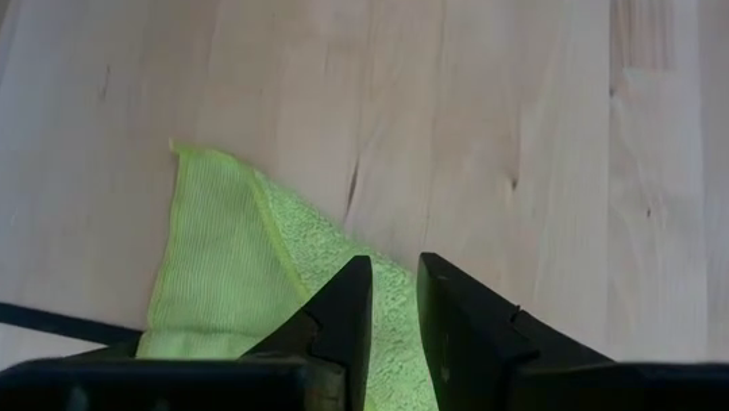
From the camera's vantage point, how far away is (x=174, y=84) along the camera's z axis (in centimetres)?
26.3

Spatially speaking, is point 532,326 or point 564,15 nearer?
point 532,326

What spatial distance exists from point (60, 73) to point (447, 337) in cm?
30.7

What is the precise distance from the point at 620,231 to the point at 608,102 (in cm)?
7.2

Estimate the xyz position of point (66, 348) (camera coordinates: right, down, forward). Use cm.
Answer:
(-16.7, 8.0, 23.6)

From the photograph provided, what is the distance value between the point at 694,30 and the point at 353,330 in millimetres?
286

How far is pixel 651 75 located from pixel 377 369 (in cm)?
21.8

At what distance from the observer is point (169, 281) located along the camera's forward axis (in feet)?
0.784

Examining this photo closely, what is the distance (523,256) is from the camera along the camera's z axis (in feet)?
0.764

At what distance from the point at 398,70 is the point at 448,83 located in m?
0.030

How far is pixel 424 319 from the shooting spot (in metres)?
0.084

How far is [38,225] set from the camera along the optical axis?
25.1 cm

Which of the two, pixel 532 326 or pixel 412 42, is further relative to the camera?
pixel 412 42

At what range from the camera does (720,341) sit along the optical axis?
0.221 meters

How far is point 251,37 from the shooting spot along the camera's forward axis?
26.6 cm

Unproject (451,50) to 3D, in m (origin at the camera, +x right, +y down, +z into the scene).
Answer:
(0.051, -0.090, 0.257)

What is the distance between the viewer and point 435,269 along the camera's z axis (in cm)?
9.7

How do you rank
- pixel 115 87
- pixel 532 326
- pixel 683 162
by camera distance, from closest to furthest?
pixel 532 326 < pixel 683 162 < pixel 115 87

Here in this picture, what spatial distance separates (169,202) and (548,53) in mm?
235

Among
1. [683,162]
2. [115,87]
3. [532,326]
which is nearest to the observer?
[532,326]

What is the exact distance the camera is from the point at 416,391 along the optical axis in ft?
0.652

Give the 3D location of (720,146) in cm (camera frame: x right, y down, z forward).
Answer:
(18.9, -3.1, 23.8)
